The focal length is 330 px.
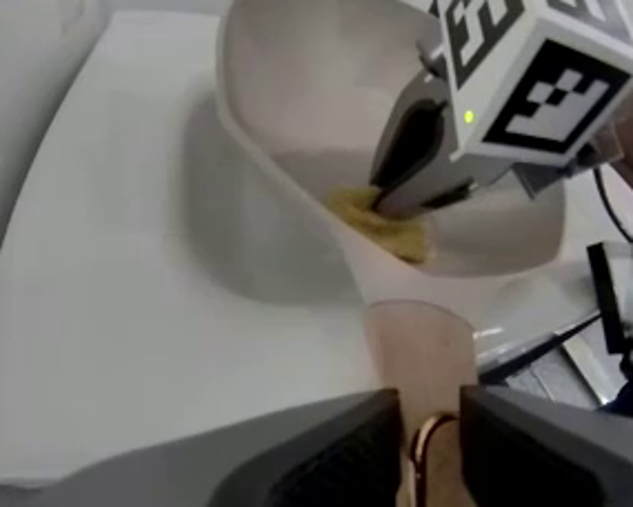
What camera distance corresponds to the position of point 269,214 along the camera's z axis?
21.7 centimetres

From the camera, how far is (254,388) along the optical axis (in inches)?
5.91

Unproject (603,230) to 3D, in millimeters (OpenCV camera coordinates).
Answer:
(330, -24, 298)

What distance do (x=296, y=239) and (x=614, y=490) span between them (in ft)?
0.63

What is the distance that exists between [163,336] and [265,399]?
2.07 inches

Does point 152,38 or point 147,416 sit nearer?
point 147,416

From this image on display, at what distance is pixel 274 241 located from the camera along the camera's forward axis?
20.6 cm

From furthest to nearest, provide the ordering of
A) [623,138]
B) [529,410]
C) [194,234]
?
[623,138] > [194,234] > [529,410]

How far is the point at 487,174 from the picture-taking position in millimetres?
163

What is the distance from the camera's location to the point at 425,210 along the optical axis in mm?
221

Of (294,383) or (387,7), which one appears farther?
(387,7)

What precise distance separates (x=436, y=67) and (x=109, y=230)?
7.61 inches

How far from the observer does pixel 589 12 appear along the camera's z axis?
0.255 feet

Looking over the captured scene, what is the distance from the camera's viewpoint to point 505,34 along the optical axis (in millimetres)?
90

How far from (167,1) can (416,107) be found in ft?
1.09

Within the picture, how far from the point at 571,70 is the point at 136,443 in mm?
216

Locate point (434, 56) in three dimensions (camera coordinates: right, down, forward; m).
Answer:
(0.057, -0.104, 0.151)

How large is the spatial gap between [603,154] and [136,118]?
331mm

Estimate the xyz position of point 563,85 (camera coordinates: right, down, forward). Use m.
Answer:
(0.089, -0.064, 0.094)

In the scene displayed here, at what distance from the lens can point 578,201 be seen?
0.32 m

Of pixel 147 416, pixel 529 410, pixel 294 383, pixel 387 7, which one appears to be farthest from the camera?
pixel 387 7

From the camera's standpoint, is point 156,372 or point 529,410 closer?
point 529,410

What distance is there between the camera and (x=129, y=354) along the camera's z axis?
0.14 m
